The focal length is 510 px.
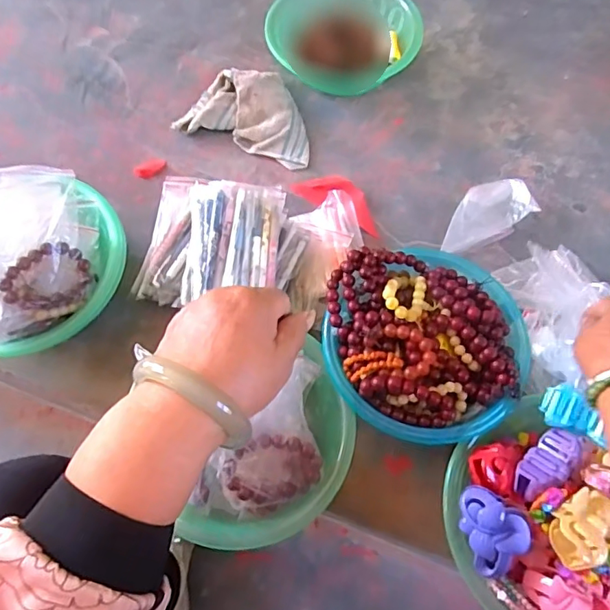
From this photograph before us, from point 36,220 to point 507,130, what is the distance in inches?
26.64

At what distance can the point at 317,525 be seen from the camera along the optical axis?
72.2cm

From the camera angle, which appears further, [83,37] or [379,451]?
[83,37]

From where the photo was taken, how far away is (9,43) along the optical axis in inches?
33.11

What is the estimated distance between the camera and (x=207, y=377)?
27.0cm

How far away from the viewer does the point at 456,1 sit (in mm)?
906

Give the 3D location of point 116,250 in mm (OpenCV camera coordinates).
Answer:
(-224, -65, 602)

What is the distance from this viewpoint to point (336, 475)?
519mm

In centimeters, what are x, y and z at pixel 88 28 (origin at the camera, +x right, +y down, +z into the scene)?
(-36.9, -47.1, 86.5)

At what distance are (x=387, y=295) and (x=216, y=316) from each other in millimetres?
296

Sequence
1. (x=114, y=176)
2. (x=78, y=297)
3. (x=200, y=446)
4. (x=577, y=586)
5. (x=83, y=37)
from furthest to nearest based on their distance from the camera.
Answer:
(x=83, y=37), (x=114, y=176), (x=78, y=297), (x=577, y=586), (x=200, y=446)

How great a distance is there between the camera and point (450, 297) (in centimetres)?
56.4

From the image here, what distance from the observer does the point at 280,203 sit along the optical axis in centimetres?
61.7

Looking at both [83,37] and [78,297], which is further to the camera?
[83,37]

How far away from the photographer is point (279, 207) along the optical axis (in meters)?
0.617

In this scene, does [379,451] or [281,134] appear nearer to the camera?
[379,451]

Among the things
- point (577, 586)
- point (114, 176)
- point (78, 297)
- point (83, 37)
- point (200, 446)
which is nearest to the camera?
point (200, 446)

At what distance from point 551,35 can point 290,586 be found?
98.2 centimetres

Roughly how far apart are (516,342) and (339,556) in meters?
0.388

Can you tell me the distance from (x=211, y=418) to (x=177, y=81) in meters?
0.706

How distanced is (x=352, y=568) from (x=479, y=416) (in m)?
0.314

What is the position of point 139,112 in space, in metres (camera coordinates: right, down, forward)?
(-0.258, -0.301, 0.794)

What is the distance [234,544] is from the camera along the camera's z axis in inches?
19.14
